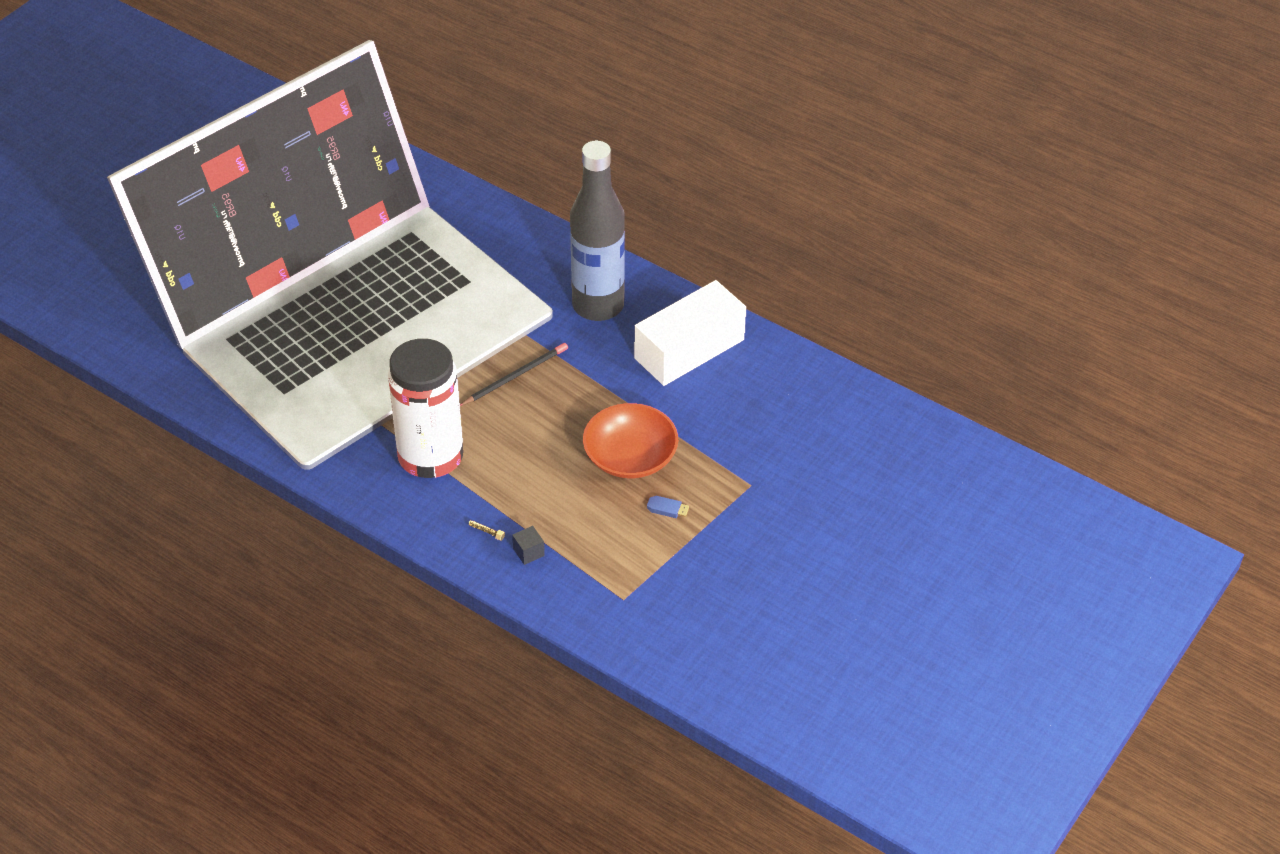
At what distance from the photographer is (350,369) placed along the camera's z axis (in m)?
2.377

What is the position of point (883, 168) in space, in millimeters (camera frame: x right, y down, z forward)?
(400, -424, 3520)

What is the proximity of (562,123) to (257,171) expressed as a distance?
49.19 inches

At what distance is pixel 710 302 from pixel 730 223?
3.473 feet

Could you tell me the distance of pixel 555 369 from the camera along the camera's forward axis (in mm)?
2395

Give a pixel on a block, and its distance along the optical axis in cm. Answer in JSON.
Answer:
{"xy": [689, 332], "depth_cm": 236.1}

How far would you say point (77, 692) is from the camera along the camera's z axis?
9.285 feet

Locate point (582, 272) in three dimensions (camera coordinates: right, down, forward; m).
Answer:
(-0.064, -0.172, 2.395)

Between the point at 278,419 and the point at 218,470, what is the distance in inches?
31.06

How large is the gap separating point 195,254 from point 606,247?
456mm

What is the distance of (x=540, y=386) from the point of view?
2.378 metres

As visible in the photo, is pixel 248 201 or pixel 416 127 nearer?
pixel 248 201

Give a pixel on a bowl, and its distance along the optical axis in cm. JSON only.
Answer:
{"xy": [630, 440], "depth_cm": 232.1}

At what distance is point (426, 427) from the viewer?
2221mm

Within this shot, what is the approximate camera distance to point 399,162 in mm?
2510

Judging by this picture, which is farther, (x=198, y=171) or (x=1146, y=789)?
(x=1146, y=789)

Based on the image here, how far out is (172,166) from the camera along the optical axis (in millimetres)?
2330

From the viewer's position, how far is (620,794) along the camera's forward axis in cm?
273.2
